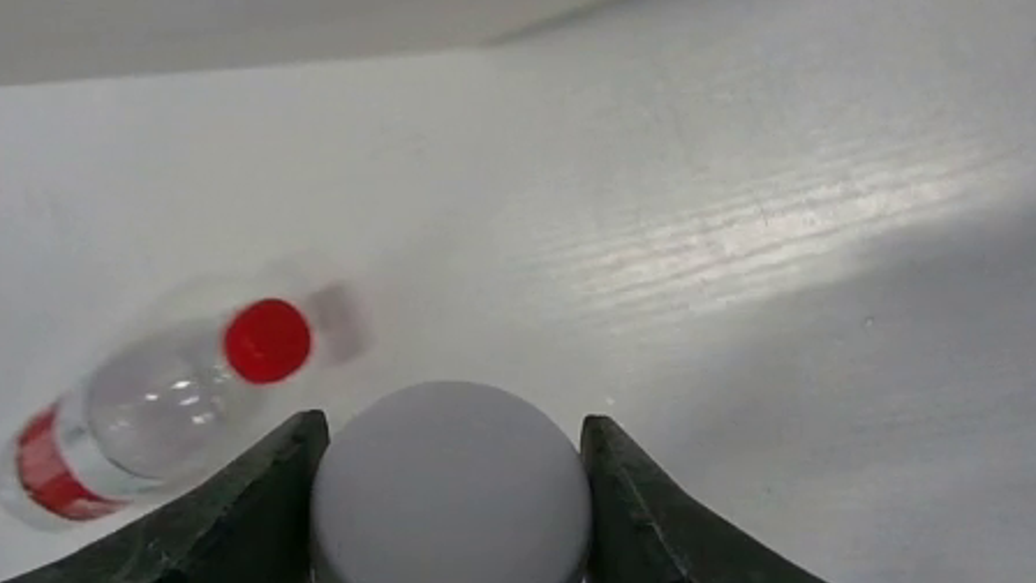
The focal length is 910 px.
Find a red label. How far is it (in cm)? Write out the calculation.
Location: (47, 480)
Edge pixels: (25, 426), (89, 520)
Span in pixels = sqrt((89 - 25)^2 + (520 - 426)^2) = 114 px
Actual span: about 5.3 cm
Depth = focal length * actual span / span in pixels = 910 * 5.3 / 114 = 42.3 cm
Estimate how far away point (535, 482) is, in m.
0.133
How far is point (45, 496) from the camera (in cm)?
41.9
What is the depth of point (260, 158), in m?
0.375
